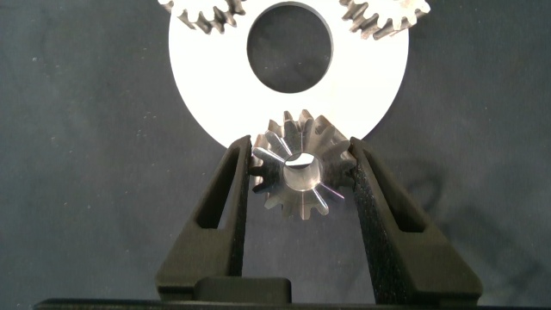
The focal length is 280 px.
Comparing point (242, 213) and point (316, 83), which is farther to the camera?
point (316, 83)

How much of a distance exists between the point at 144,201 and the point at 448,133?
206 millimetres

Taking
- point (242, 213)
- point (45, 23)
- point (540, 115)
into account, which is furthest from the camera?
point (540, 115)

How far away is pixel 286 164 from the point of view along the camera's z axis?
114 millimetres

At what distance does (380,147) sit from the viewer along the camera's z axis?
183 mm

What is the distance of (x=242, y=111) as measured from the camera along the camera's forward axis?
16.8cm

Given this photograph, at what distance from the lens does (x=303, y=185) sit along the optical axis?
11.0 centimetres

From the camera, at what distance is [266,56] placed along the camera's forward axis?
0.550 ft

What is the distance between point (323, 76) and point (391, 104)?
1.89 inches

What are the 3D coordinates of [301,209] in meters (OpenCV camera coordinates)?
(0.011, 0.022, 0.114)

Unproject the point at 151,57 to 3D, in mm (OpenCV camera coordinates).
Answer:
(-74, -58, 166)

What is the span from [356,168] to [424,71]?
0.352ft

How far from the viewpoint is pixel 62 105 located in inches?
6.69

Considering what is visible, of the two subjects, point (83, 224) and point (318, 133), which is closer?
point (318, 133)

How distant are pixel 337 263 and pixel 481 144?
128 mm

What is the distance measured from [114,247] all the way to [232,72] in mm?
143

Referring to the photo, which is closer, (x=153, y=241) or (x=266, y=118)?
(x=266, y=118)

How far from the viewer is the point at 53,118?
0.562ft

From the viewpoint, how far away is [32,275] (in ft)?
0.631

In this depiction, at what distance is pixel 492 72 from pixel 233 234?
19.5 cm

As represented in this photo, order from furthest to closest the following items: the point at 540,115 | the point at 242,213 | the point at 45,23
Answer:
the point at 540,115
the point at 45,23
the point at 242,213

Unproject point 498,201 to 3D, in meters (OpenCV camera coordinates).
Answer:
(0.158, 0.033, 0.195)

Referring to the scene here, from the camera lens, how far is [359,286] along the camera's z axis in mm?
204
